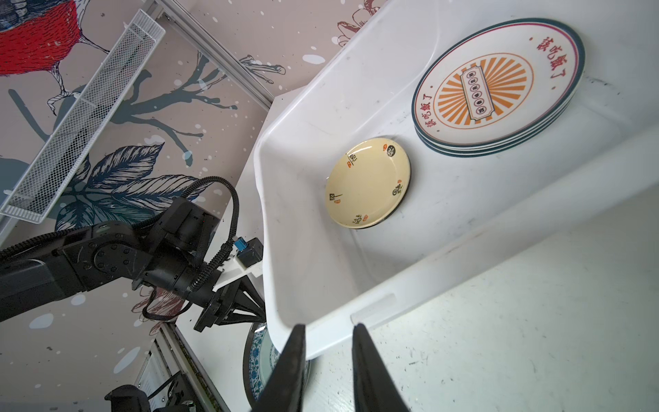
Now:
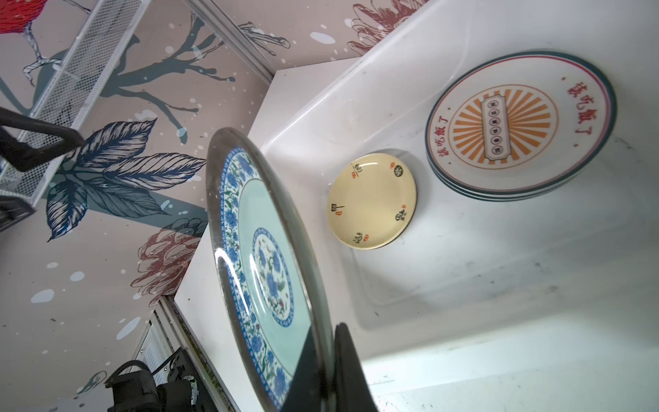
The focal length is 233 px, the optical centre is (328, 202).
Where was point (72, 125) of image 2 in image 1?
[85, 148]
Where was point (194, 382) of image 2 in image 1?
[193, 407]
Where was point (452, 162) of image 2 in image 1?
[440, 129]
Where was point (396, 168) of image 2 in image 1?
[389, 148]
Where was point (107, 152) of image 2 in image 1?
[116, 174]
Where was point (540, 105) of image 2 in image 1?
[514, 65]
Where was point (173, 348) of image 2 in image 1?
[172, 374]
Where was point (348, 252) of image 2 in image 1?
[348, 237]
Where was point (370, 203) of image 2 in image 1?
[367, 186]
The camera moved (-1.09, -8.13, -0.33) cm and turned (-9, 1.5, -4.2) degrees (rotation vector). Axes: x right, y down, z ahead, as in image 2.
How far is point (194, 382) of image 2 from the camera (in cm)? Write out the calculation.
Same point in image 1: (193, 407)
Lens distortion: small, but non-square pixels can throw off triangulation
Estimated depth ≈ 48.4 cm
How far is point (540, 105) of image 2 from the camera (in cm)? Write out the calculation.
Same point in image 1: (514, 65)
Lens distortion: small, but non-square pixels can throw off triangulation
Estimated depth ≈ 27.5 cm
